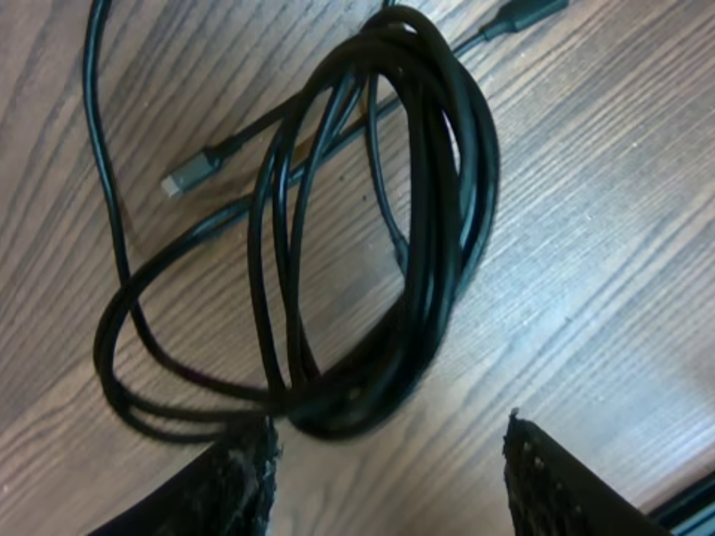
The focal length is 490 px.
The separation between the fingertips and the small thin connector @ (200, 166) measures 17.2 cm.
